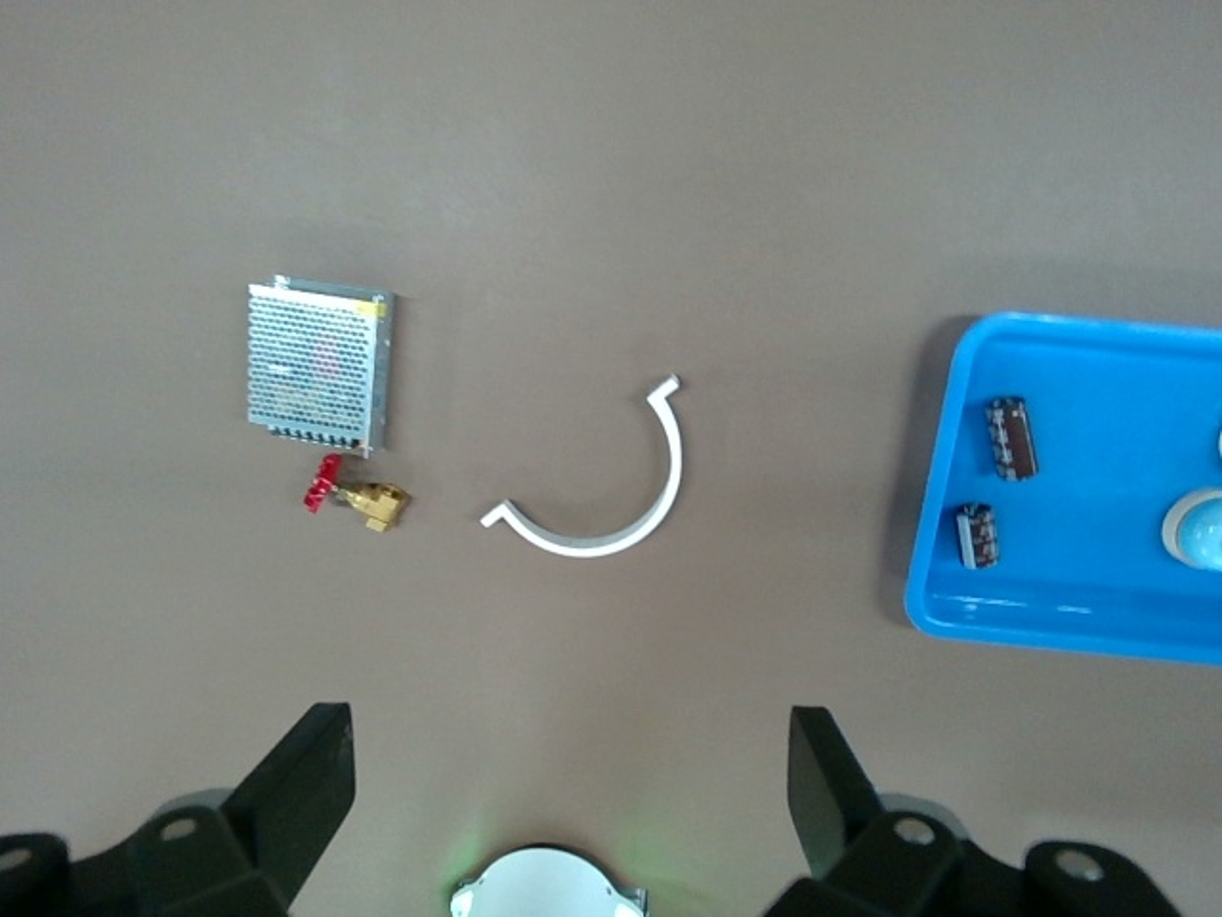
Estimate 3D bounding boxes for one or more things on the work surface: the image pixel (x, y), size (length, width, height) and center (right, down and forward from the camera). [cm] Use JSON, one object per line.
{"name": "brass valve", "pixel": [380, 505], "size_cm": [7.4, 4.2, 4.1], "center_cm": [-21.0, 3.1, 61.9]}
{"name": "white curved plastic part", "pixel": [592, 545], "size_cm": [19.2, 9.4, 2.6], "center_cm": [-0.2, 2.6, 61.0]}

